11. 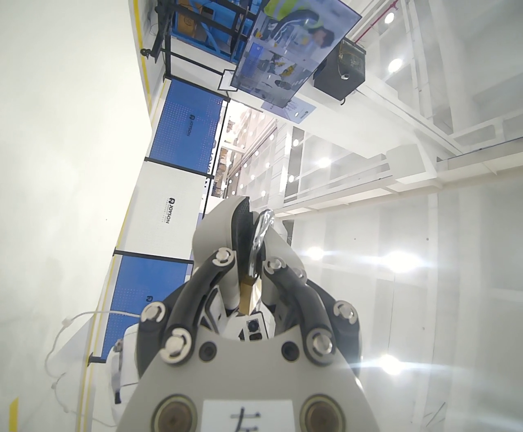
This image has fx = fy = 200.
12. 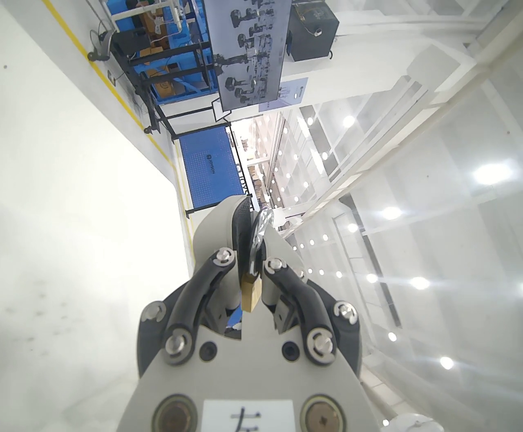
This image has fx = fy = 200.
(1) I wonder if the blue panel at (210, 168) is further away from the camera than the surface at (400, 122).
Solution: No.
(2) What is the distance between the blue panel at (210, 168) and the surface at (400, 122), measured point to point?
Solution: 13.8 ft.
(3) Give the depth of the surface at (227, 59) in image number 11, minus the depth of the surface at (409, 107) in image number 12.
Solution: -4.7 ft.
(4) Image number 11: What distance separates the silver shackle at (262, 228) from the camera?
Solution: 0.4 ft.
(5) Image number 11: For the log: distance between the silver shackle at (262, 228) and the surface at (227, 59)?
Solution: 10.7 ft.
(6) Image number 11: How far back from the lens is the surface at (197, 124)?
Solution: 10.6 ft.
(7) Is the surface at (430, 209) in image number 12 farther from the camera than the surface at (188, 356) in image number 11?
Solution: Yes.
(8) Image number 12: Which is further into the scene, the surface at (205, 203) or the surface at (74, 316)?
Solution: The surface at (205, 203).
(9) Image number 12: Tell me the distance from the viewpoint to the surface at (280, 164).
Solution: 22.2 ft.
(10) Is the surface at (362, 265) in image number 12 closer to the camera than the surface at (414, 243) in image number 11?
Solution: No.
